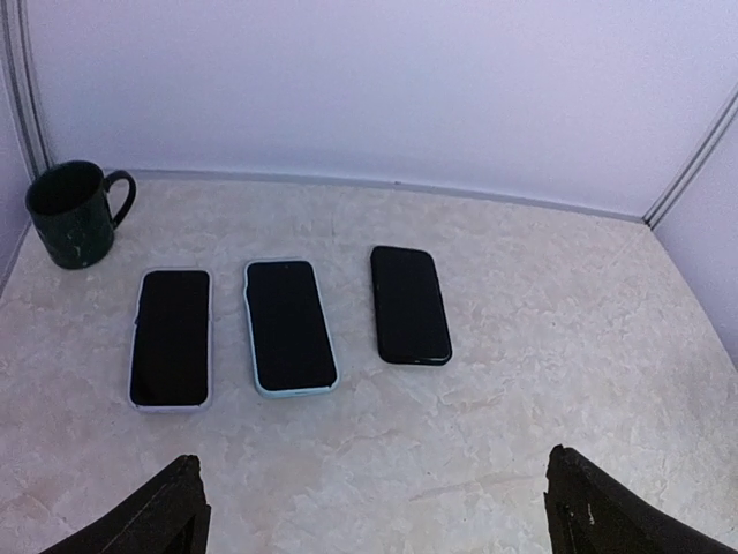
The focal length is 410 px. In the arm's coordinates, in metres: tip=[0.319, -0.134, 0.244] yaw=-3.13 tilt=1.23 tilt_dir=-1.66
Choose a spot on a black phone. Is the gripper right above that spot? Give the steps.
Black phone: at (170, 380)
Where the gripper would land: (296, 551)
Gap right in the image ≈ -0.121 m
Gap up in the image ≈ 0.125 m
Image right, in the arm's axes = (cos(yaw), sin(yaw)) = (cos(-3.13), sin(-3.13)) = (-1.000, -0.012)
Image up, in the arm's axes = (-sin(yaw), cos(yaw)) = (0.012, -1.000)
Move = gap right × image right + gap up × image up = -0.121 × (-1.000, -0.012) + 0.125 × (0.012, -1.000) = (0.122, -0.124) m
Target = tip + move = (0.319, -0.134) + (0.122, -0.124) = (0.441, -0.258) m
Length of the move = √(0.122² + (-0.124)²) = 0.174 m
Lined up (within 0.02 m)? 0.174 ≥ 0.02, so no
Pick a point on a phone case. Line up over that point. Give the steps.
Phone case: at (262, 391)
Where the gripper would land: (296, 551)
Gap right in the image ≈ -0.039 m
Gap up in the image ≈ 0.131 m
Image right, in the arm's axes = (cos(yaw), sin(yaw)) = (cos(-3.13), sin(-3.13)) = (-1.000, -0.012)
Image up, in the arm's axes = (-sin(yaw), cos(yaw)) = (0.012, -1.000)
Move = gap right × image right + gap up × image up = -0.039 × (-1.000, -0.012) + 0.131 × (0.012, -1.000) = (0.041, -0.131) m
Target = tip + move = (0.319, -0.134) + (0.041, -0.131) = (0.360, -0.265) m
Length of the move = √(0.041² + (-0.131)²) = 0.137 m
Lined up before moving (within 0.02 m)? 0.137 ≥ 0.02, so no
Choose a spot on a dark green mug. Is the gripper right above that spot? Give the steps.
Dark green mug: at (75, 224)
Where the gripper would land: (296, 551)
Gap right in the image ≈ -0.250 m
Gap up in the image ≈ 0.233 m
Image right, in the arm's axes = (cos(yaw), sin(yaw)) = (cos(-3.13), sin(-3.13)) = (-1.000, -0.012)
Image up, in the arm's axes = (-sin(yaw), cos(yaw)) = (0.012, -1.000)
Move = gap right × image right + gap up × image up = -0.250 × (-1.000, -0.012) + 0.233 × (0.012, -1.000) = (0.253, -0.230) m
Target = tip + move = (0.319, -0.134) + (0.253, -0.230) = (0.572, -0.364) m
Length of the move = √(0.253² + (-0.230)²) = 0.342 m
Lined up (within 0.02 m)? 0.342 ≥ 0.02, so no
